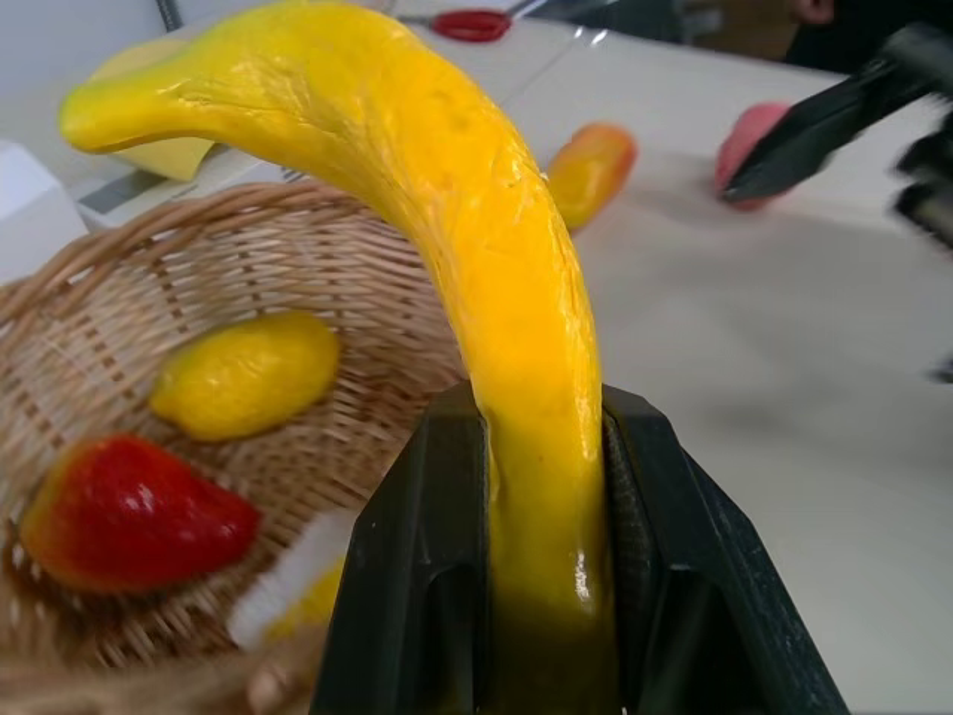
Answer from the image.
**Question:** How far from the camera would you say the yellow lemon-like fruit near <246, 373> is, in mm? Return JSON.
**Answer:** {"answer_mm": 242}

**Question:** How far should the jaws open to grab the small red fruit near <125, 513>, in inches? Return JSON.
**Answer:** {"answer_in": 2.5}

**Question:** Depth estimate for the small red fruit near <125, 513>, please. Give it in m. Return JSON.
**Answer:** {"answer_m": 0.196}

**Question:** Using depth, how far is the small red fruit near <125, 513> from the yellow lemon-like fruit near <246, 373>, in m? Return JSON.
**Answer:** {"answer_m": 0.069}

